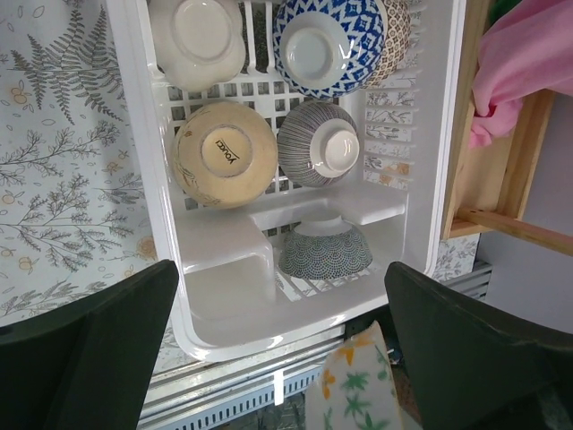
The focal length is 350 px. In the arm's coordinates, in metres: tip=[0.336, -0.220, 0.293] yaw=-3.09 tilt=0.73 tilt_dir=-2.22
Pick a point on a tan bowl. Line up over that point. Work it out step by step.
Tan bowl: at (224, 156)
Where the gripper would land: (155, 162)
Error right in the picture ≈ 0.047 m
Error up in the picture ≈ 0.016 m
Picture right, in the arm's axes = (cos(yaw), sin(yaw)) = (cos(-3.09), sin(-3.09)) = (-0.999, -0.052)
Picture up, in the arm's axes = (-sin(yaw), cos(yaw)) = (0.052, -0.999)
Move = error right * picture right + error up * picture up = 0.047 * (-0.999, -0.052) + 0.016 * (0.052, -0.999) = (-0.046, -0.018) m
New position = tip + move = (0.336, -0.220) + (-0.046, -0.018) = (0.290, -0.238) m
Distance to move = sqrt((-0.046)^2 + (-0.018)^2) = 0.049 m
Lined up to begin with (within 0.02 m)? 0.049 >= 0.02, so no
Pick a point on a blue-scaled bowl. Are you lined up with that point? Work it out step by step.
Blue-scaled bowl: at (327, 40)
Where the gripper would land: (155, 162)
Error right in the picture ≈ 0.137 m
Error up in the picture ≈ 0.115 m
Picture right, in the arm's axes = (cos(yaw), sin(yaw)) = (cos(-3.09), sin(-3.09)) = (-0.999, -0.052)
Picture up, in the arm's axes = (-sin(yaw), cos(yaw)) = (0.052, -0.999)
Move = error right * picture right + error up * picture up = 0.137 * (-0.999, -0.052) + 0.115 * (0.052, -0.999) = (-0.131, -0.122) m
New position = tip + move = (0.336, -0.220) + (-0.131, -0.122) = (0.205, -0.342) m
Distance to move = sqrt((-0.131)^2 + (-0.122)^2) = 0.179 m
Lined up (within 0.02 m)? 0.179 >= 0.02, so no
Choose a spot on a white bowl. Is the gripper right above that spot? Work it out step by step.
White bowl: at (198, 33)
Where the gripper would land: (155, 162)
Error right in the picture ≈ 0.036 m
Error up in the picture ≈ 0.119 m
Picture right, in the arm's axes = (cos(yaw), sin(yaw)) = (cos(-3.09), sin(-3.09)) = (-0.999, -0.052)
Picture up, in the arm's axes = (-sin(yaw), cos(yaw)) = (0.052, -0.999)
Move = error right * picture right + error up * picture up = 0.036 * (-0.999, -0.052) + 0.119 * (0.052, -0.999) = (-0.030, -0.121) m
New position = tip + move = (0.336, -0.220) + (-0.030, -0.121) = (0.306, -0.341) m
Distance to move = sqrt((-0.030)^2 + (-0.121)^2) = 0.125 m
Lined up (within 0.02 m)? 0.125 >= 0.02, so no
